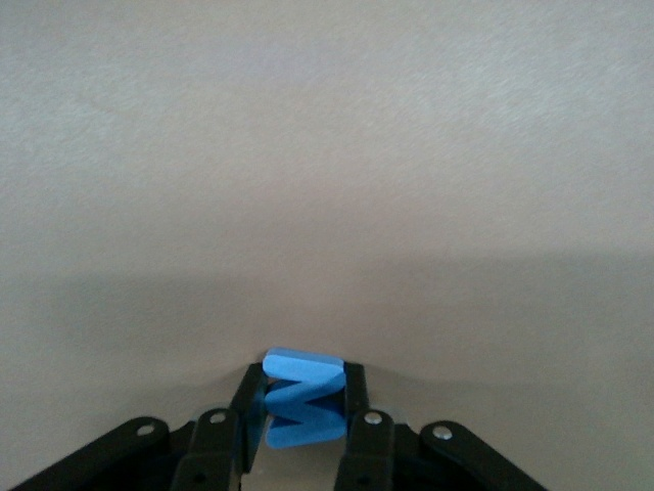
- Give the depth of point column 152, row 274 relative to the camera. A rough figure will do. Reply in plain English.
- Point column 152, row 274 is at a depth of 6in.
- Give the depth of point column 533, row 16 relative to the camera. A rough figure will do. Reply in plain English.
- Point column 533, row 16 is at a depth of 5in.
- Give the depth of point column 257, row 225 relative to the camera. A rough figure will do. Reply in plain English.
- Point column 257, row 225 is at a depth of 6in.
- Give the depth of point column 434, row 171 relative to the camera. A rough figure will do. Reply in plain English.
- Point column 434, row 171 is at a depth of 6in.
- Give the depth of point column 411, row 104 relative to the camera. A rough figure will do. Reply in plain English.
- Point column 411, row 104 is at a depth of 5in.
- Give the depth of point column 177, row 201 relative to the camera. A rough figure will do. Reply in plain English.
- Point column 177, row 201 is at a depth of 6in.
